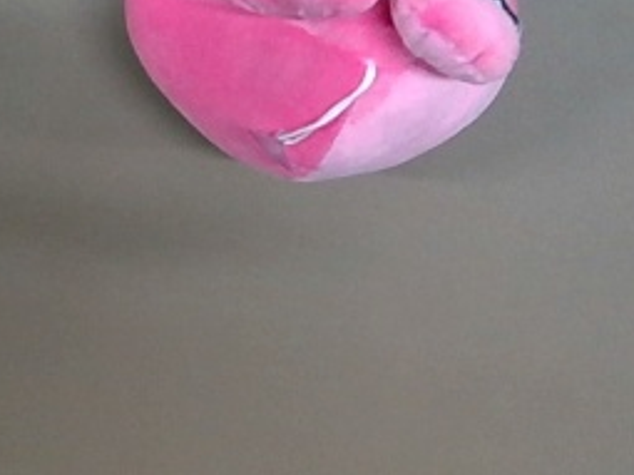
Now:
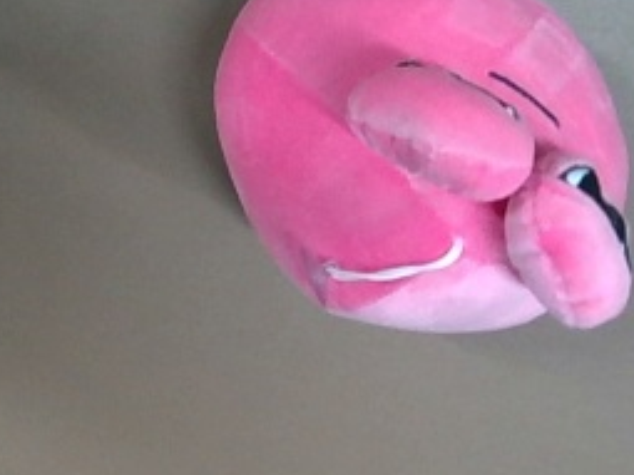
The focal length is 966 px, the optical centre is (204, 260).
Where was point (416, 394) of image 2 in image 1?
[426, 239]
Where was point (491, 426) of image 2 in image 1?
[502, 240]
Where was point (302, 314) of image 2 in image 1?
[297, 213]
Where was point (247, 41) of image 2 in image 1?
out of view
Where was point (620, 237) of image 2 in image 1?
out of view
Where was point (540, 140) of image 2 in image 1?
out of view
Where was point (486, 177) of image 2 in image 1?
out of view
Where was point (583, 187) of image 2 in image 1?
out of view
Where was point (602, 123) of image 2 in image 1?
out of view
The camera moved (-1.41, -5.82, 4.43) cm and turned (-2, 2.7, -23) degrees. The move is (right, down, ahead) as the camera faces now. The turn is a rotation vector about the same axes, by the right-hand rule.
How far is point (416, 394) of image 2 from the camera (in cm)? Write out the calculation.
In image 1: (426, 239)
Lens distortion: small
Without the rotation = (426, 239) rotated by (2, -2.7, 23) degrees = (377, 285)
Disparity in y = 285 - 394 = -109 px
Pixels from centre = 285 - 260 = 25 px
Depth = (focal length * move down - pixels from centre * move ahead) / disparity = (966 * (-5.82) - 25 * 4.43) / (-109) = (-5622.12 - 110.75) / (-109) = -5732.87 / (-109) = 52.6 cm
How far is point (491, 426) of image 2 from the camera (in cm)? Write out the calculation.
In image 1: (502, 240)
Lens distortion: small
Without the rotation = (502, 240) rotated by (2, -2.7, 23) degrees = (445, 315)
Disparity in y = 315 - 426 = -111 px
Pixels from centre = 315 - 260 = 55 px
Depth = (focal length * move down - pixels from centre * move ahead) / disparity = (966 * (-5.82) - 55 * 4.43) / (-111) = (-5622.12 - 243.65) / (-111) = -5865.77 / (-111) = 52.8 cm
